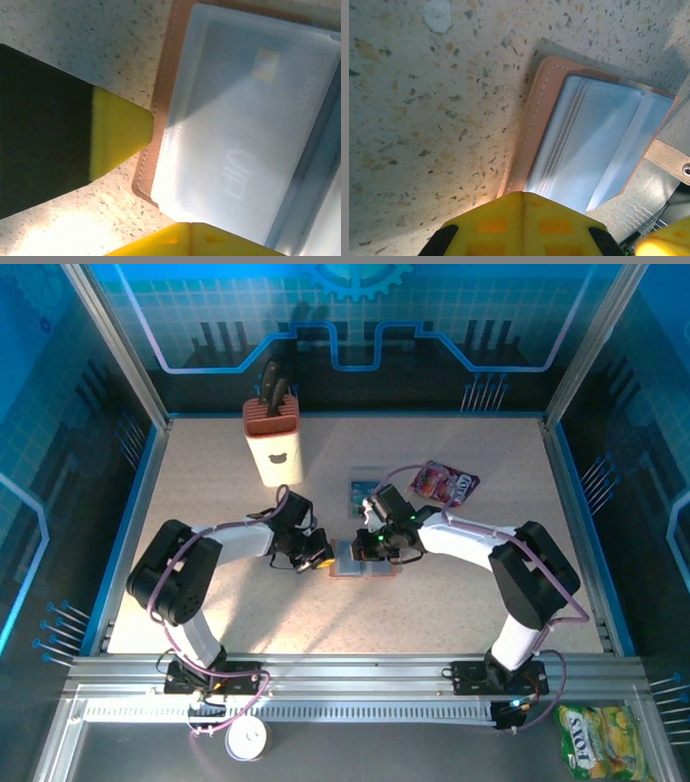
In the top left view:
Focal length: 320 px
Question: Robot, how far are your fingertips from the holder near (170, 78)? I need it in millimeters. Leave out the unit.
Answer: 74

